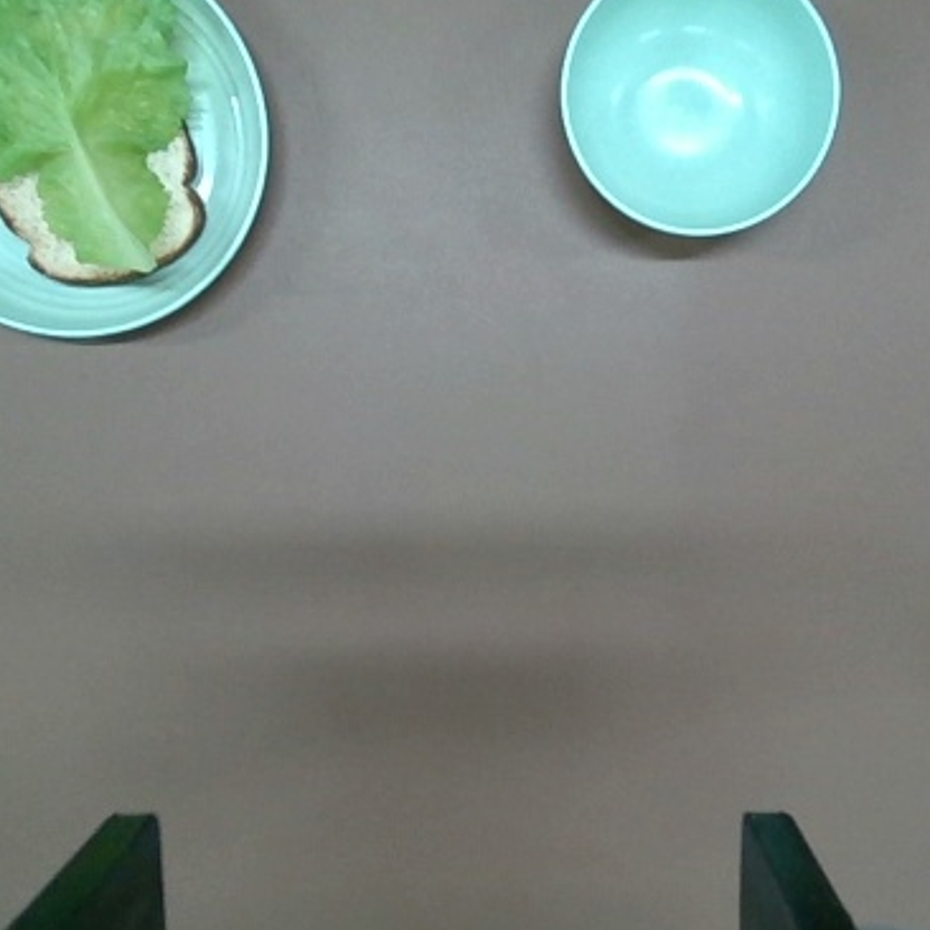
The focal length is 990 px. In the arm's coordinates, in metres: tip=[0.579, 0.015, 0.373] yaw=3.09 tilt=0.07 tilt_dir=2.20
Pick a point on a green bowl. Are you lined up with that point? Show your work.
Green bowl: pixel (702, 77)
Going straight down, the gripper lands at: (466, 478)
Gap right in the image ≈ 0.128 m
Gap up in the image ≈ 0.208 m
Image right, in the arm's axes = (cos(yaw), sin(yaw)) = (cos(3.09), sin(3.09)) = (-0.999, 0.052)
Image up, in the arm's axes = (-sin(yaw), cos(yaw)) = (-0.052, -0.999)
Move = gap right × image right + gap up × image up = 0.128 × (-0.999, 0.052) + 0.208 × (-0.052, -0.999) = (-0.139, -0.201) m
Target = tip + move = (0.579, 0.015) + (-0.139, -0.201) = (0.440, -0.186) m
Distance to move = √((-0.139)² + (-0.201)²) = 0.244 m
Lined up (within 0.02 m)? 0.244 ≥ 0.02, so no
